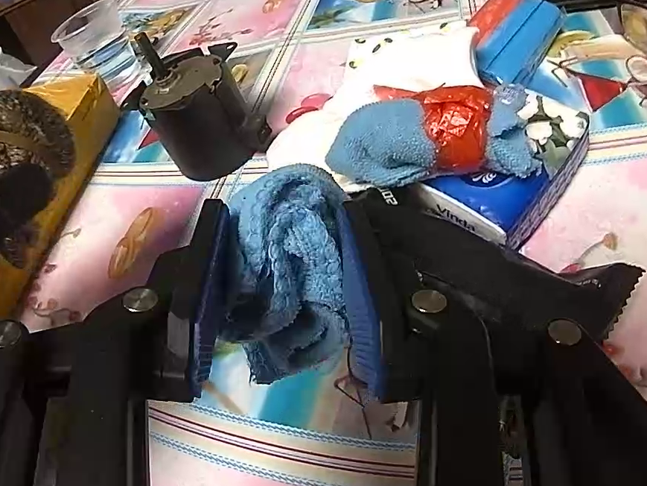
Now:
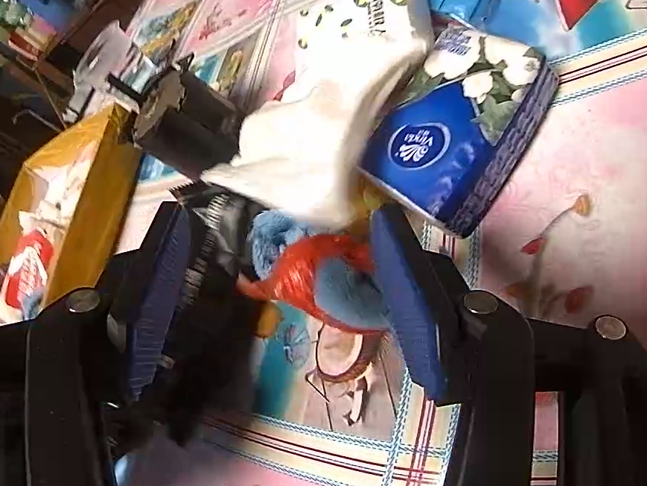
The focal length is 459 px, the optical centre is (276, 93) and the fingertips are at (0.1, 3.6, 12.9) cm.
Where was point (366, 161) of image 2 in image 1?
[431, 179]
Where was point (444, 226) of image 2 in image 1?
[505, 240]
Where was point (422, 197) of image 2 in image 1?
[486, 213]
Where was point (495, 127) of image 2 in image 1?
[553, 165]
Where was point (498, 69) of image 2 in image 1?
[556, 122]
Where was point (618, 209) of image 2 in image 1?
[637, 246]
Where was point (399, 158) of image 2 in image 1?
[468, 179]
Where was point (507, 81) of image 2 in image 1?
[563, 132]
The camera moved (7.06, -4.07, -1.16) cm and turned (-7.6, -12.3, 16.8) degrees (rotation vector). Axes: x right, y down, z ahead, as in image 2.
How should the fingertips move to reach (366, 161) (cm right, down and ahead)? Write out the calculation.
Match in image 1: (431, 179)
Lens distortion: small
Without the rotation = (431, 179) rotated by (7.6, 12.3, -16.8) degrees = (560, 55)
Parallax in x = 560 − 366 = 194 px
Pixels from centre = 560 − 276 = 284 px
Depth = (focal length × move right − pixels from centre × move ahead) / parallax = (459 × 7.06 − 284 × (-1.16)) / 194 = (3240.54 − (-329.44)) / 194 = 3569.98 / 194 = 18.4 cm
Right of the camera = (x − centre x) × depth / focal length = (366 − 276) × 18.4 / 459 = 3.6 cm
Down from the camera = (y − centre y) × depth / focal length = (161 − 93) × 18.4 / 459 = 2.7 cm
From the fingertips = (right, down, depth) − fingertips = (3.6, 2.7, 18.4) − (0.1, 3.6, 12.9) = (3.5, -0.9, 5.5) cm
Between the fingers? no
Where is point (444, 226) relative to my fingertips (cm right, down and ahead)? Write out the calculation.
Match in image 1: (505, 240)
Lens distortion: too large to triangulate
Estimated depth ≈ 14.6 cm
Right of the camera ≈ 5.8 cm
Down from the camera ≈ 4.6 cm
From the fingertips = (right, down, depth) − fingertips = (5.8, 4.6, 14.6) − (0.1, 3.6, 12.9) = (5.7, 1.0, 1.7) cm
Between the fingers? no
